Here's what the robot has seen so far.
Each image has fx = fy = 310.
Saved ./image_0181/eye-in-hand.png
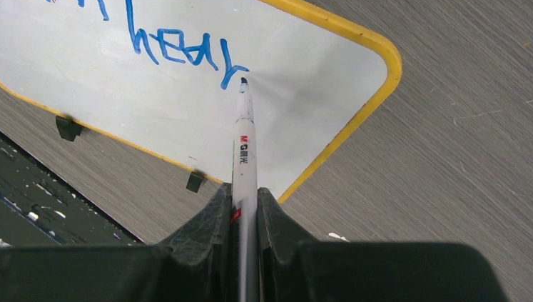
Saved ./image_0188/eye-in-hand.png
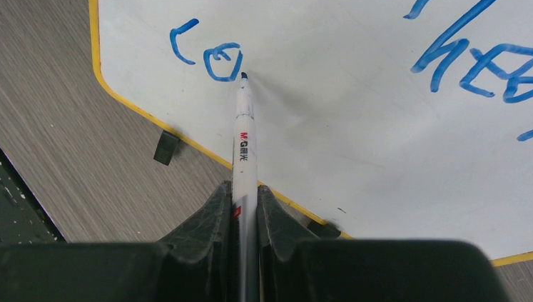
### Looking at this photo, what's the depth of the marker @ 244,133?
134 mm.

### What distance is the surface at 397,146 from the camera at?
170 mm.

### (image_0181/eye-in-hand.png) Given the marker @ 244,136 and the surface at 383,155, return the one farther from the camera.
The surface at 383,155.

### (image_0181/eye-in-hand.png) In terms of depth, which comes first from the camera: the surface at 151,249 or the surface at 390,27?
The surface at 151,249.

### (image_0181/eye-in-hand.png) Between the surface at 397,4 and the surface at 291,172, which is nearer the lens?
The surface at 291,172.

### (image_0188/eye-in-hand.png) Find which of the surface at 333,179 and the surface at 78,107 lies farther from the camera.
The surface at 78,107.

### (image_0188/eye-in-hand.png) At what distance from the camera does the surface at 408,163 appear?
176 mm.

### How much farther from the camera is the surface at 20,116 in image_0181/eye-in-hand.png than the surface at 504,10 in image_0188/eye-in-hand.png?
209 mm.

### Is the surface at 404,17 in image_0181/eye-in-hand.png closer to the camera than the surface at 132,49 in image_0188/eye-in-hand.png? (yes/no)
No.

